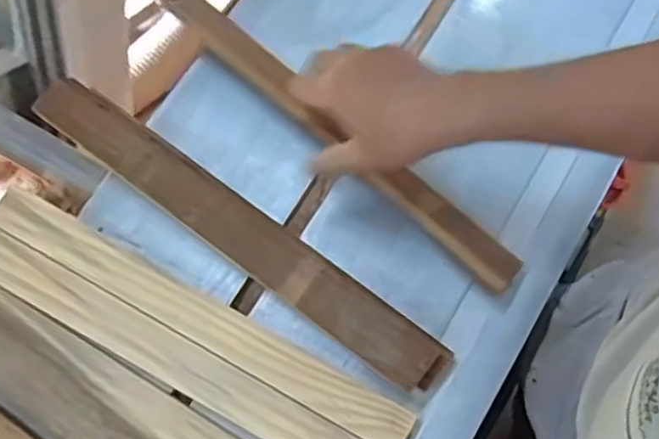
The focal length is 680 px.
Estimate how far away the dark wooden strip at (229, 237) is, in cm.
52.5
